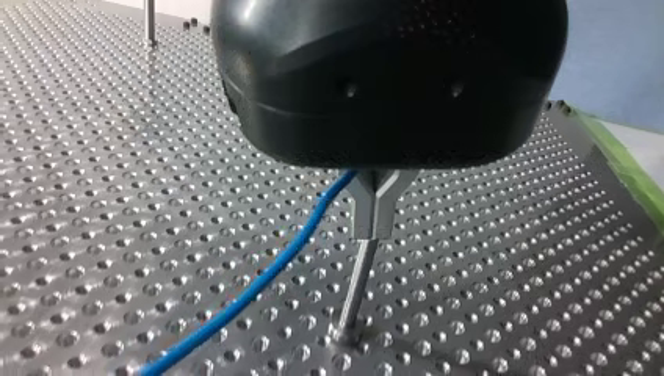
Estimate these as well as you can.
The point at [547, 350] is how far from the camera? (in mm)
259 millimeters
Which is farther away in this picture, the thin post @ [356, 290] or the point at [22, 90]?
the point at [22, 90]
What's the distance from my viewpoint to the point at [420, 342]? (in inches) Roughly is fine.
10 inches
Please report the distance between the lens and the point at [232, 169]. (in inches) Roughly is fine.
14 inches
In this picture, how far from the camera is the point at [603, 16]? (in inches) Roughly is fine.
27 inches
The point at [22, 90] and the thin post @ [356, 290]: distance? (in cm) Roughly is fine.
36 centimeters
